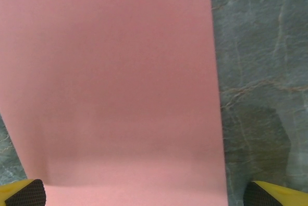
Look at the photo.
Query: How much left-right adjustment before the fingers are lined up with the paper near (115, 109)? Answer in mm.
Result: left 12 millimetres
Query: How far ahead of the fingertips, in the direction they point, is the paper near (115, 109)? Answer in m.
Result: 0.011 metres
